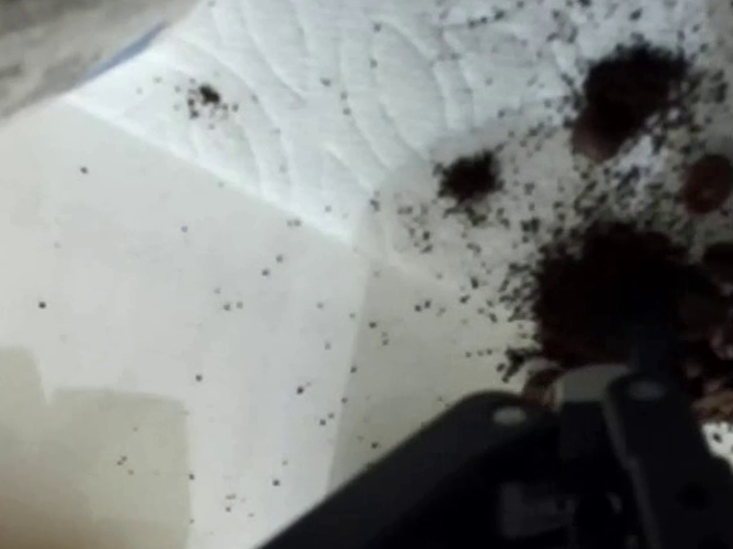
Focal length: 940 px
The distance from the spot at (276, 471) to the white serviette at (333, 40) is 92 millimetres.
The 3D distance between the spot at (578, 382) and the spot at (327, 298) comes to 58 millimetres.
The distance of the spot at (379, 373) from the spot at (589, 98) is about 69 millimetres.
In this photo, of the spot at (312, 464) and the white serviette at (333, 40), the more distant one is the spot at (312, 464).
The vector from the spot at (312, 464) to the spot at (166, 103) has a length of 78 millimetres.
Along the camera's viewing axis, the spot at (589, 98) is 157 millimetres out.
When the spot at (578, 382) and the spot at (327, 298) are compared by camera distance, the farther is the spot at (327, 298).
